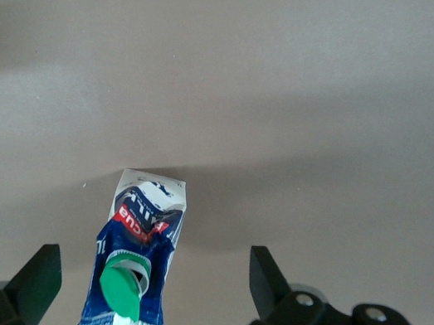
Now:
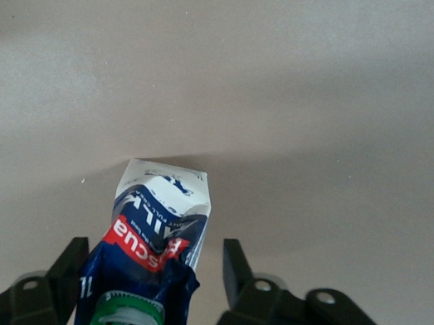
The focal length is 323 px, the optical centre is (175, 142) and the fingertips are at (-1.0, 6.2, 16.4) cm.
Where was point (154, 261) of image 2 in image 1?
[145, 236]
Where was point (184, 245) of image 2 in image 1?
[165, 226]
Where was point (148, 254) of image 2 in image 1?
[141, 231]
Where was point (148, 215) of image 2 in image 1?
[140, 207]
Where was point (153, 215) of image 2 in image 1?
[143, 208]
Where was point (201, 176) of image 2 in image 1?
[180, 184]
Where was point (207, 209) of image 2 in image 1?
[183, 207]
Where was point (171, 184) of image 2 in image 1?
[157, 188]
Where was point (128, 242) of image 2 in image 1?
[128, 221]
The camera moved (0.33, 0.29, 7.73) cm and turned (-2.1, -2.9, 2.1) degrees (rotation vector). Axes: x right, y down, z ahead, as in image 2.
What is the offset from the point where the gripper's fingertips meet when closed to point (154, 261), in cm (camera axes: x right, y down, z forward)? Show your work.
In image 1: (145, 236)
Lens distortion: small
Without the rotation = (145, 236) rotated by (2.1, 2.9, -2.1) degrees = (165, 224)
Shift in y = 224 - 261 = -37 px
Pixels from centre = 224 - 142 = 82 px
Depth = (focal length * move down - pixels from centre * move ahead) / shift = (323 * 0.29 - 82 * 7.73) / (-37) = (93.67 - 633.86) / (-37) = -540.19 / (-37) = 14.6 cm
Right of the camera = (x - centre x) * depth / focal length = (154 - 175) * 14.6 / 323 = -0.9 cm
Down from the camera = (y - centre y) * depth / focal length = (261 - 142) * 14.6 / 323 = 5.4 cm
Offset = (right, down, depth) - fingertips = (-0.9, 5.4, 14.6) - (-1.0, 6.2, 16.4) = (0.1, -0.8, -1.8) cm
Would closing now pinch that exact spot? yes
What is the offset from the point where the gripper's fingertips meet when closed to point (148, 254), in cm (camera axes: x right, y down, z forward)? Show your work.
In image 1: (141, 231)
Lens distortion: small
Without the rotation = (141, 231) rotated by (2.1, 2.9, -2.1) degrees = (161, 219)
Shift in y = 219 - 254 = -35 px
Pixels from centre = 219 - 142 = 77 px
Depth = (focal length * move down - pixels from centre * move ahead) / shift = (323 * 0.29 - 77 * 7.73) / (-35) = (93.67 - 595.21) / (-35) = -501.54 / (-35) = 14.3 cm
Right of the camera = (x - centre x) * depth / focal length = (148 - 175) * 14.3 / 323 = -1.2 cm
Down from the camera = (y - centre y) * depth / focal length = (254 - 142) * 14.3 / 323 = 5.0 cm
Offset = (right, down, depth) - fingertips = (-1.2, 5.0, 14.3) - (-1.0, 6.2, 16.4) = (-0.2, -1.2, -2.1) cm
Would closing now pinch that exact spot? maybe
